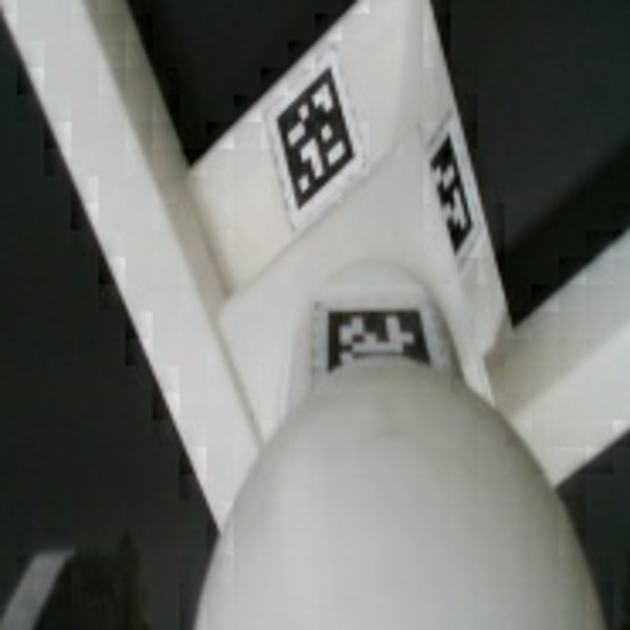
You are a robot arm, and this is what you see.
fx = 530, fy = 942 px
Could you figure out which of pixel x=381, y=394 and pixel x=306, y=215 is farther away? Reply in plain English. Between pixel x=381, y=394 and pixel x=306, y=215, the one lying at greater depth is pixel x=306, y=215.
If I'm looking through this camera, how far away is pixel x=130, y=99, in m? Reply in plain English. The camera's distance to pixel x=130, y=99 comes out to 0.158 m.
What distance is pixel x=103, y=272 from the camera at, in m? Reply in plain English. Pixel x=103, y=272 is at a depth of 0.197 m.
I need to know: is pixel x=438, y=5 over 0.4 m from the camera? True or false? false
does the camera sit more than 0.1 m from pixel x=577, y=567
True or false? false
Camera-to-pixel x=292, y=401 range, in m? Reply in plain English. The photo places pixel x=292, y=401 at a depth of 0.101 m.
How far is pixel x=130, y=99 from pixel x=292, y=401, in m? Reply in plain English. Between pixel x=130, y=99 and pixel x=292, y=401, the distance is 0.087 m.
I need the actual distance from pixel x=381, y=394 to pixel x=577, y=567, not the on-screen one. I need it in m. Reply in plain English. Pixel x=381, y=394 and pixel x=577, y=567 are 0.027 m apart.
